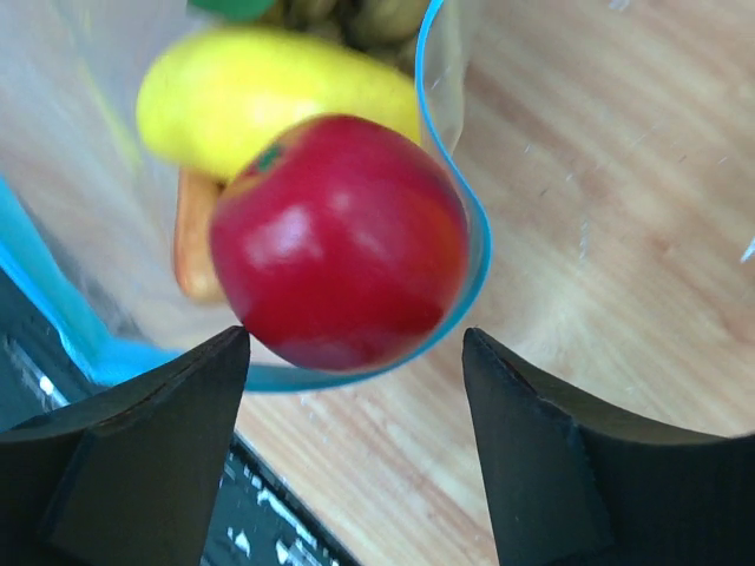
Along the image's vertical axis, the red fruit at (339, 232) is displaced from the yellow fruit at (227, 89) in this direction: down.
Decreasing the gripper's distance from the yellow fruit at (227, 89) requires a lateral move to the left.
